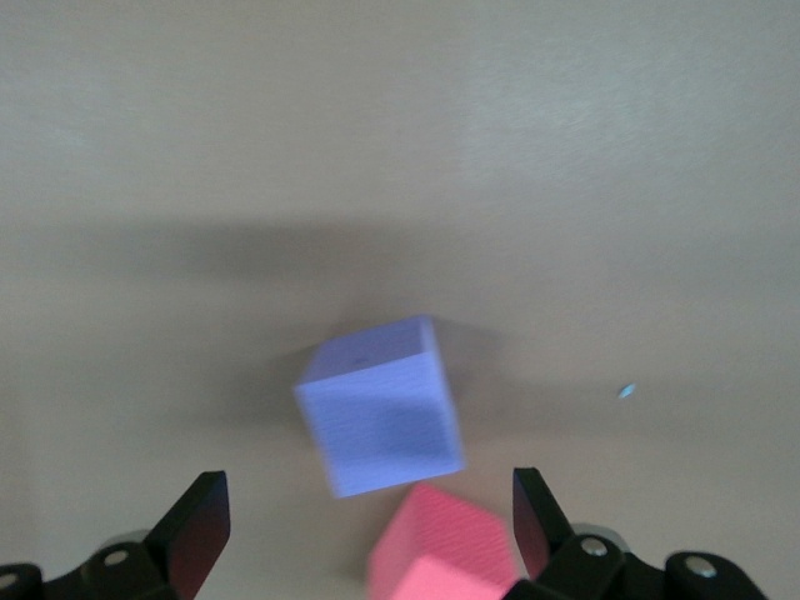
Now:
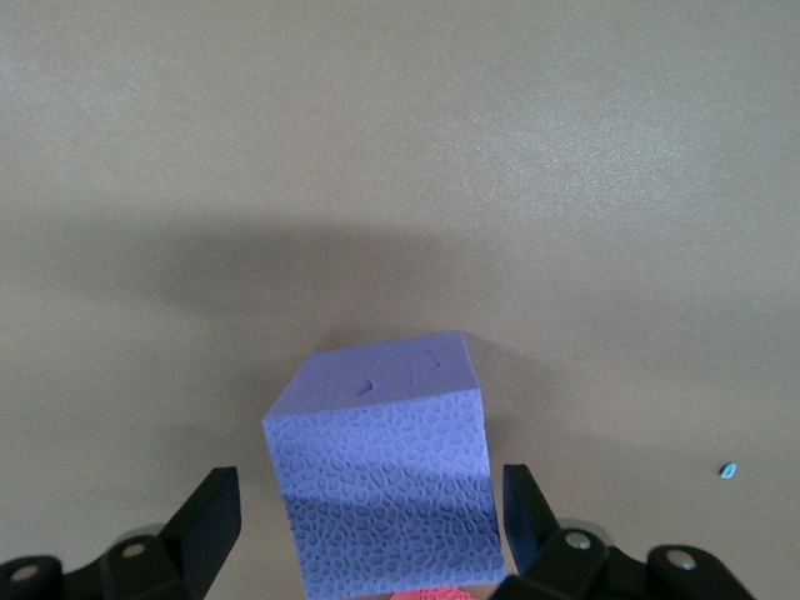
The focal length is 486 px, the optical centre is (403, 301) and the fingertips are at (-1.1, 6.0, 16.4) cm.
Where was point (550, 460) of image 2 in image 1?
[496, 400]
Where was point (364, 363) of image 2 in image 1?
[359, 343]
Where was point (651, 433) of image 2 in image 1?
[568, 371]
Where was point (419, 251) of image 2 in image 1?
[388, 244]
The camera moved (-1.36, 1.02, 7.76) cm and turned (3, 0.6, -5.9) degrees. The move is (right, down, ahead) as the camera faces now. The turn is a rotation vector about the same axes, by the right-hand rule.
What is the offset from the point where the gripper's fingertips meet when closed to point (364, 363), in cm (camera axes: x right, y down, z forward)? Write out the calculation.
Match in image 1: (359, 343)
Lens distortion: small, but the parallax is too slight for a reliable depth
Depth by eye: about 16.3 cm
Right of the camera = (x - centre x) * depth / focal length = (364 - 403) * 16.3 / 486 = -1.3 cm
Down from the camera = (y - centre y) * depth / focal length = (363 - 301) * 16.3 / 486 = 2.1 cm
Offset = (right, down, depth) - fingertips = (-1.3, 2.1, 16.3) - (-1.1, 6.0, 16.4) = (-0.2, -3.9, -0.1) cm
Between the fingers? no
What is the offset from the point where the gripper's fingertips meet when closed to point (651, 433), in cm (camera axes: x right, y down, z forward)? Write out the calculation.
Match in image 1: (568, 371)
Lens distortion: small
With the camera's turn undone = (568, 371) rotated by (-3, -0.6, 5.9) degrees = (555, 413)
Parallax in x = 555 - 651 = -96 px
Pixels from centre = 555 - 403 = 152 px
Depth = (focal length * move right - pixels from centre * move ahead) / parallax = (486 * (-1.36) - 152 * 7.76) / (-96) = (-660.96 - 1179.52) / (-96) = -1840.48 / (-96) = 19.2 cm
Right of the camera = (x - centre x) * depth / focal length = (651 - 403) * 19.2 / 486 = 9.8 cm
Down from the camera = (y - centre y) * depth / focal length = (433 - 301) * 19.2 / 486 = 5.2 cm
Offset = (right, down, depth) - fingertips = (9.8, 5.2, 19.2) - (-1.1, 6.0, 16.4) = (10.9, -0.8, 2.8) cm
Between the fingers? no
